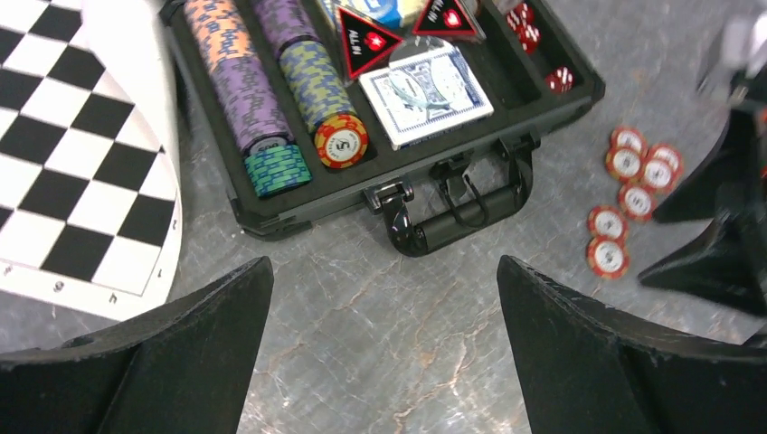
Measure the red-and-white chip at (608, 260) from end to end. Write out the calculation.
Actual span ~ 3.6 cm
Edge pixels: (608, 239), (608, 278)
Span in the image = 278 - 239 = 39 px
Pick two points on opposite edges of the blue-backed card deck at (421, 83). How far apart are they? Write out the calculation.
Actual span ~ 6.6 cm
Edge pixels: (411, 56), (440, 132)
Span in the image = sqrt((440 - 411)**2 + (132 - 56)**2) = 81 px
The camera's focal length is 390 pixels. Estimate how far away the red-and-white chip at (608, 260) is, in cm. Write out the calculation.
Distance = focal length * actual span / span in the image = 390 * 3.6 / 39 = 36.0 cm
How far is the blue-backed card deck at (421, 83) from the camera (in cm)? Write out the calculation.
Distance = focal length * actual span / span in the image = 390 * 6.6 / 81 = 31.8 cm
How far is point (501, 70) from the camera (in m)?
0.362
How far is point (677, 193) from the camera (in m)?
0.302
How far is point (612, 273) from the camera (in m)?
0.343
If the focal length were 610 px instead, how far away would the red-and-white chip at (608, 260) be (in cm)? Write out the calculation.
Distance = focal length * actual span / span in the image = 610 * 3.6 / 39 = 56.3 cm
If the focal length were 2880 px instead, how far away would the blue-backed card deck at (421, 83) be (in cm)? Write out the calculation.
Distance = focal length * actual span / span in the image = 2880 * 6.6 / 81 = 234.7 cm
